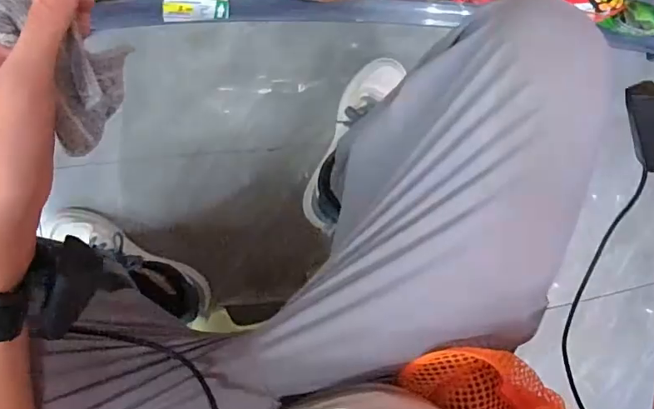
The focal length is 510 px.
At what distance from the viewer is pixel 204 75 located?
2.474 feet

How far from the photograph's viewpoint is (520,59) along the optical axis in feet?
1.072

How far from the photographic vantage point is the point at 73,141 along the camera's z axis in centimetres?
27.3

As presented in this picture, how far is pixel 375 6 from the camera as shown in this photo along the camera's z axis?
29.83 inches

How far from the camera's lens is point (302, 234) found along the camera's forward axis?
0.804m

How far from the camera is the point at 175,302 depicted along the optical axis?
664mm

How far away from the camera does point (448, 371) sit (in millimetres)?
413

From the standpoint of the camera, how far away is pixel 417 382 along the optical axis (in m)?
0.433

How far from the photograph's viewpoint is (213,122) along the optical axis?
76.5 cm
